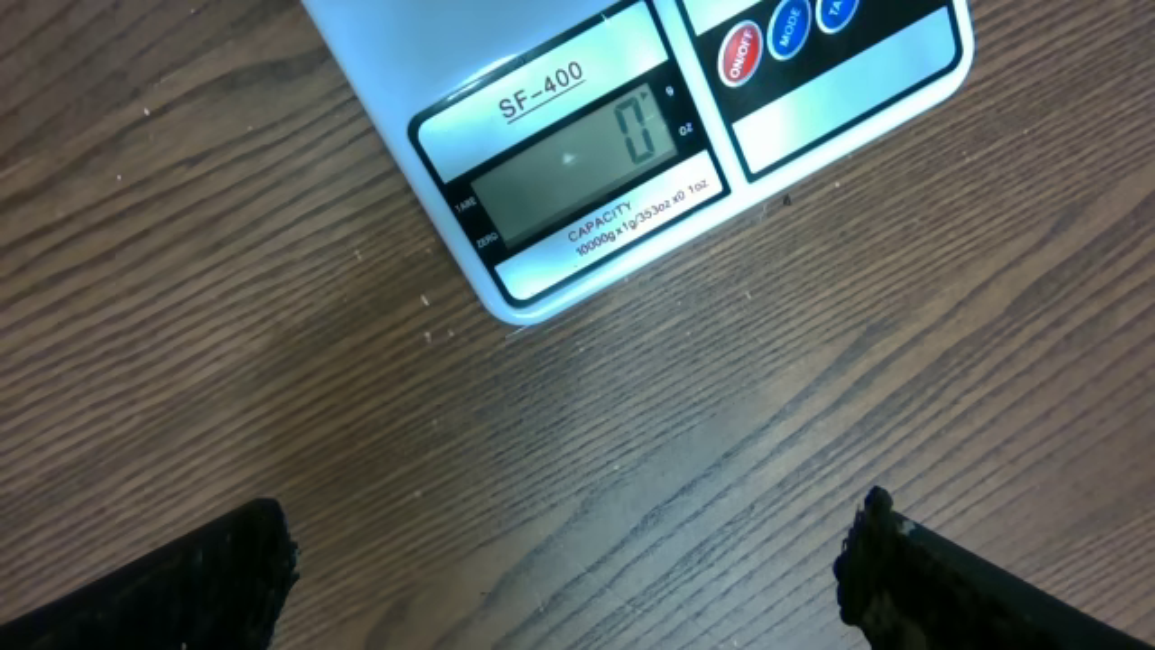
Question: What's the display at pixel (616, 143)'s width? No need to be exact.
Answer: Maybe 0.02 m.

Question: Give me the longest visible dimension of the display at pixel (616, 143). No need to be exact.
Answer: I'd guess 0.05 m.

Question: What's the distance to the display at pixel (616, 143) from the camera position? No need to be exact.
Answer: Looks like 0.15 m.

